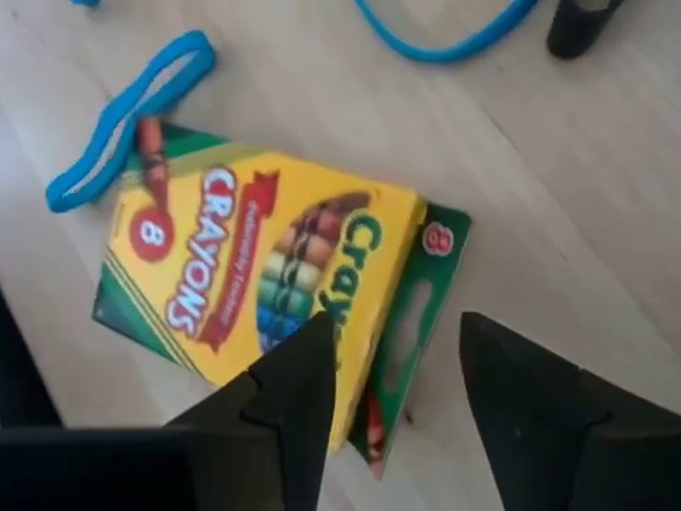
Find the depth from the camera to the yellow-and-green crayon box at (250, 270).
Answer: approximately 13.1 cm
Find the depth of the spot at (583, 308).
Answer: approximately 10.8 cm
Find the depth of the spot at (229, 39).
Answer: approximately 14.8 cm
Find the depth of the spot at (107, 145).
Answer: approximately 16.3 cm
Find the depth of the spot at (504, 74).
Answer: approximately 11.5 cm
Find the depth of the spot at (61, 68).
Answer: approximately 17.8 cm
